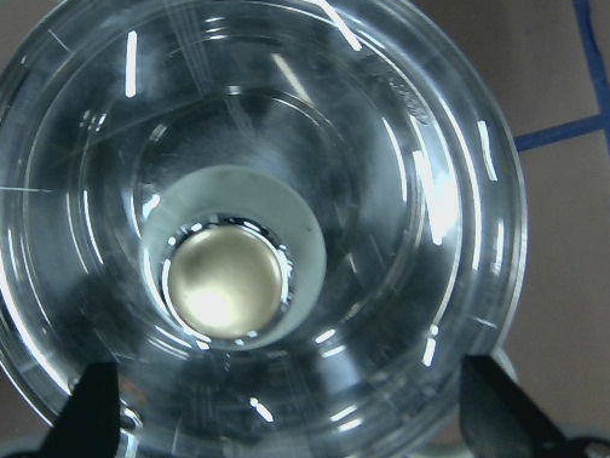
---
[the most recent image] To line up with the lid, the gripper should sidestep right.
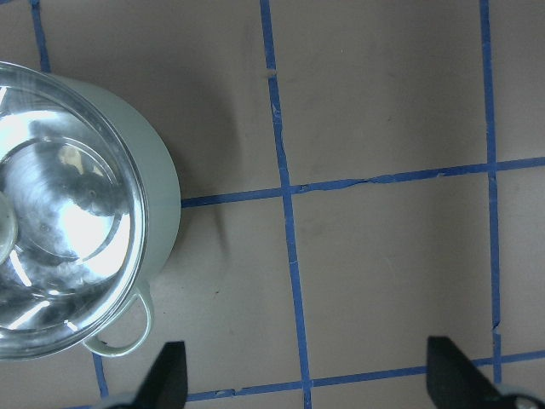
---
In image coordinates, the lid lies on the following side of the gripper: left.
